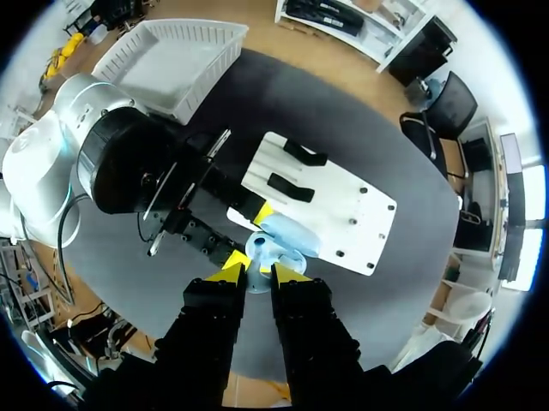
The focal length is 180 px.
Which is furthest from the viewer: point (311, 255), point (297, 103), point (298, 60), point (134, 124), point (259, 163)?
point (298, 60)

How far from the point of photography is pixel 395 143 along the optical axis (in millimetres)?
322

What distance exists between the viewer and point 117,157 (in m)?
0.069

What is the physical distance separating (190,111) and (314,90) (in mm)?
245

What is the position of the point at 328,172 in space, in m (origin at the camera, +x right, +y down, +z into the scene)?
(0.109, -0.046, 0.294)

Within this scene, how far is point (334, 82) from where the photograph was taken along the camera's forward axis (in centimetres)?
114.3

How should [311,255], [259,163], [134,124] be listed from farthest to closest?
[259,163]
[311,255]
[134,124]

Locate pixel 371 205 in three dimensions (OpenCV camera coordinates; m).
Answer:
(0.199, 0.012, 0.298)

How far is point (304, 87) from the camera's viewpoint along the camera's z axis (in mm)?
311

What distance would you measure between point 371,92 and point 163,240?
1758 mm

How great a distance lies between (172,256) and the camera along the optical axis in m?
0.269

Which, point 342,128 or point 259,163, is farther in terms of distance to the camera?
point 342,128

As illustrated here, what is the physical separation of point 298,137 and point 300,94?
0.098 metres

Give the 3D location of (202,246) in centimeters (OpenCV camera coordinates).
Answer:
(-5.0, 3.8, 13.8)

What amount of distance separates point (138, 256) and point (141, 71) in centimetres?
42.2

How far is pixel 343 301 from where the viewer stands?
0.289m

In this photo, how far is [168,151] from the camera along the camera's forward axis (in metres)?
0.119

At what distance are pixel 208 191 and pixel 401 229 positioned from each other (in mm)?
389

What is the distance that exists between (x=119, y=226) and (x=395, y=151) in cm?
59.0

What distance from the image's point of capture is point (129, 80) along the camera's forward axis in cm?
27.4

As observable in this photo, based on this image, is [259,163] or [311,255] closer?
[311,255]

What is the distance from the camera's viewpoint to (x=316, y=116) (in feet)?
1.008
